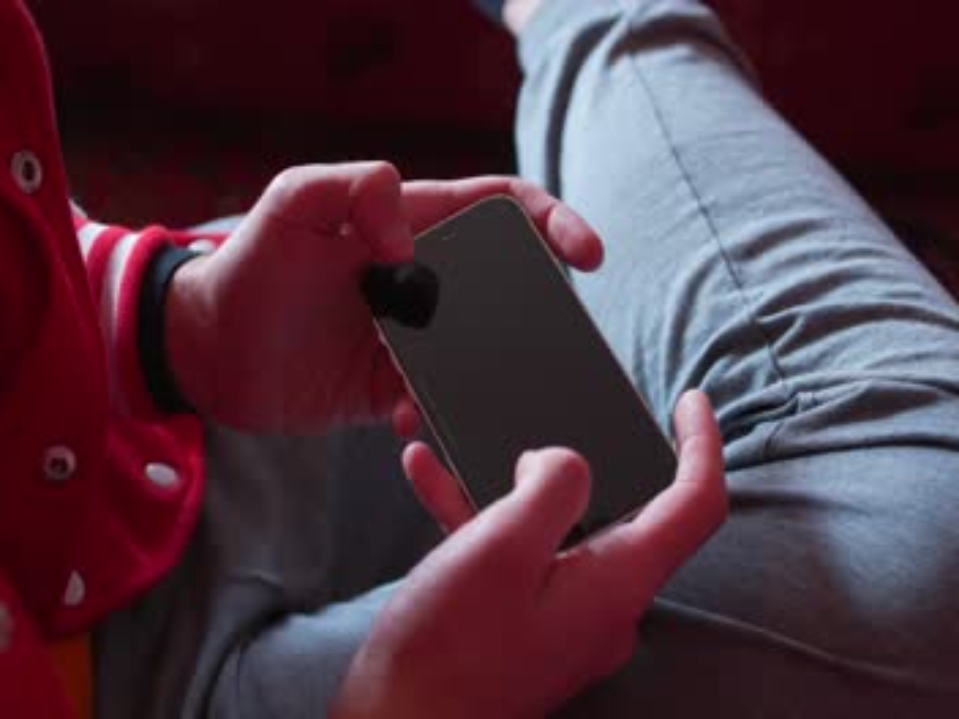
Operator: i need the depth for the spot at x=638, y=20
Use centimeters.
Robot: In this image, the depth of the spot at x=638, y=20 is roughly 77.8 centimeters.
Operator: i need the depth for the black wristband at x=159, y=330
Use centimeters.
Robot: In this image, the depth of the black wristband at x=159, y=330 is roughly 68.8 centimeters.
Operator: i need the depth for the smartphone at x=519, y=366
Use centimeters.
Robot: In this image, the depth of the smartphone at x=519, y=366 is roughly 65.7 centimeters.
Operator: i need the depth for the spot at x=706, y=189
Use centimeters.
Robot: In this image, the depth of the spot at x=706, y=189 is roughly 71.1 centimeters.
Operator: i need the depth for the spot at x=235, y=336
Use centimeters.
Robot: In this image, the depth of the spot at x=235, y=336 is roughly 67.9 centimeters.
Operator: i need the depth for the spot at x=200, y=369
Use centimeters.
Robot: In this image, the depth of the spot at x=200, y=369 is roughly 69.5 centimeters.
